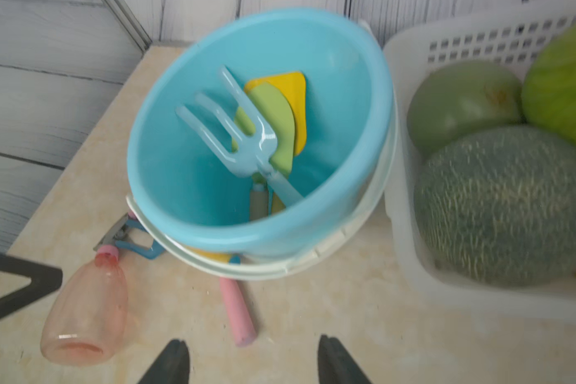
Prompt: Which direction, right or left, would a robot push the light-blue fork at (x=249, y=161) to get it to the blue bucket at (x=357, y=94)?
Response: Right

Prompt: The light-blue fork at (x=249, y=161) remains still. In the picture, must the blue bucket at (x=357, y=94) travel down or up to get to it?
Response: Down

